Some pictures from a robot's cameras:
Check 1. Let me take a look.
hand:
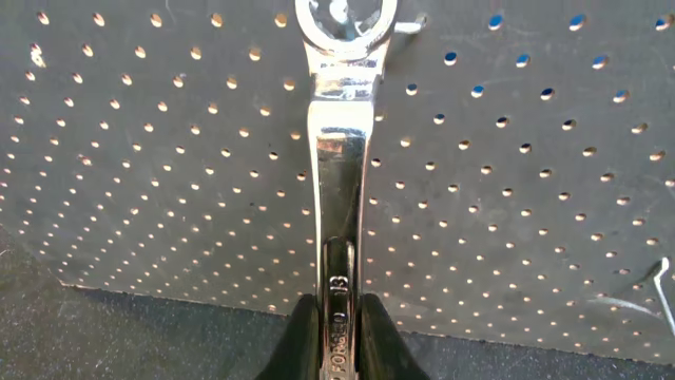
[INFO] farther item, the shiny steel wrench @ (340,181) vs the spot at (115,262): the spot at (115,262)
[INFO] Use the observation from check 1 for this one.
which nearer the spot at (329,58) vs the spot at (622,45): the spot at (329,58)
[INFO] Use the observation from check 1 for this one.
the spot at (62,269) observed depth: 30 cm
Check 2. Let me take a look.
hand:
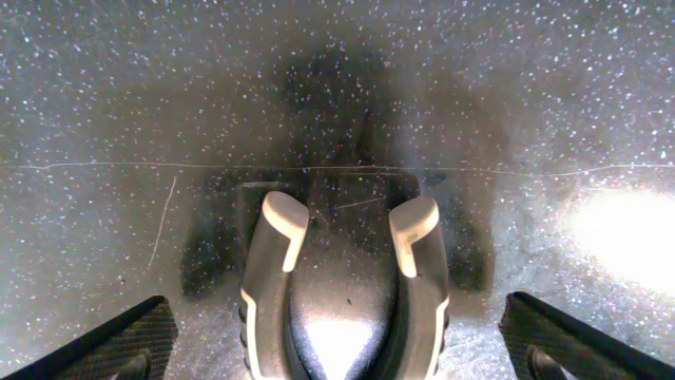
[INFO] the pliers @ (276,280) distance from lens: 8 cm
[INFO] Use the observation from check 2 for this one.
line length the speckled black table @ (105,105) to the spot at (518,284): 13 cm
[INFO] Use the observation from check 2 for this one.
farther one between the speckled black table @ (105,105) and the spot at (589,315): the spot at (589,315)
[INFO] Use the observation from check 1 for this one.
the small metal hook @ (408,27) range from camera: 12 cm
